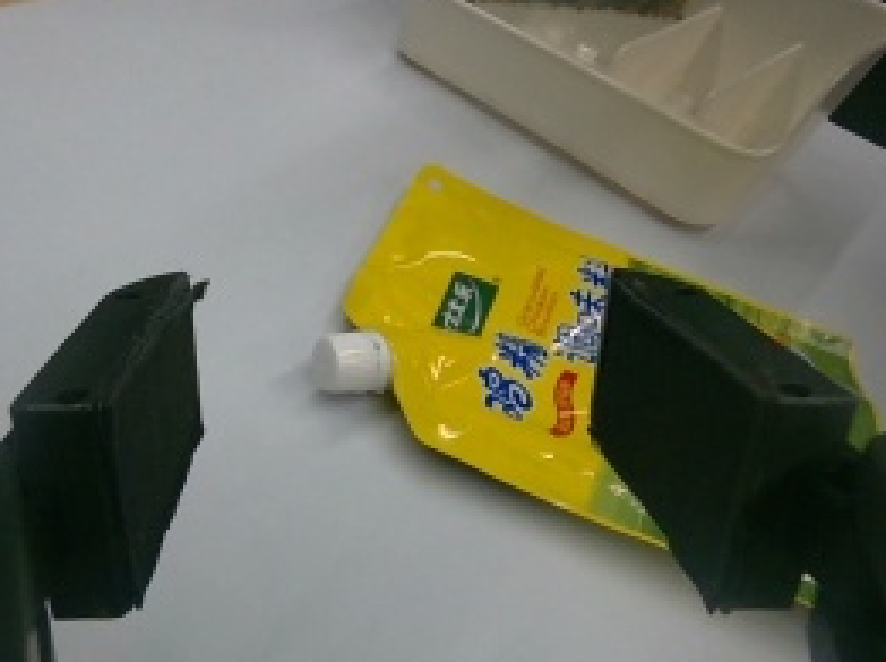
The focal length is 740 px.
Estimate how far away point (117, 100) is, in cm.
35.7
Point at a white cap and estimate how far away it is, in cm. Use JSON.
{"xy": [351, 354], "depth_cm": 24.4}
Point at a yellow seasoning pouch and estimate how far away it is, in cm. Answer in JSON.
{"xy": [480, 283], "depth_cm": 29.9}
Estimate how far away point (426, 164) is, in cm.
37.2
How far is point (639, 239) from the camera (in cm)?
36.4
